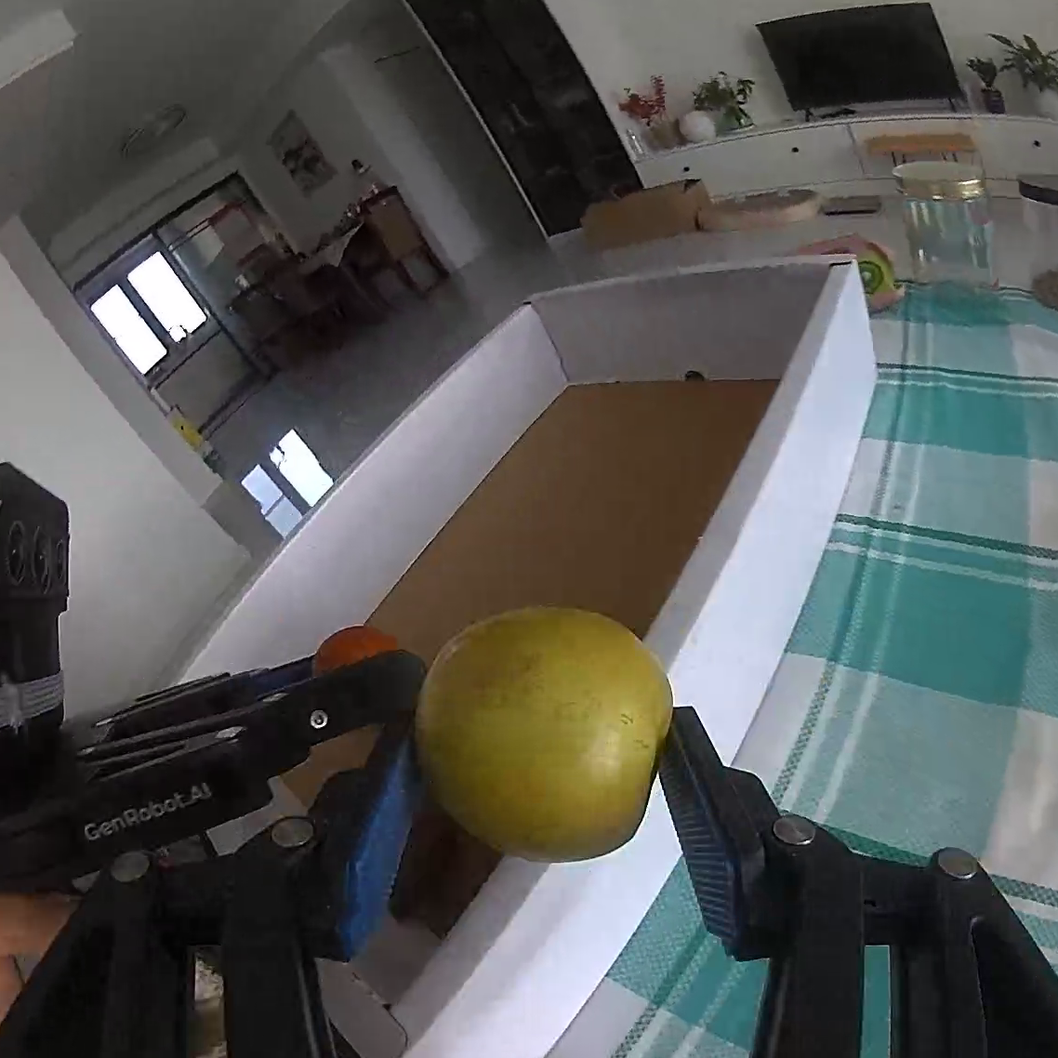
> Hey, how wide's the yellow-green fruit at (543, 708) (cm)?
Around 4.6 cm
